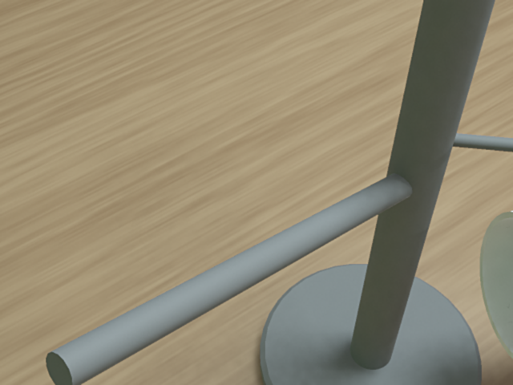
pixel (434, 190) distance to camera (centimetres) = 36.3
pixel (213, 2) ↔ pixel (484, 249) distance (centimetres) = 41.1
additional distance pixel (6, 32) beyond pixel (484, 249) (centimetres) = 28.9
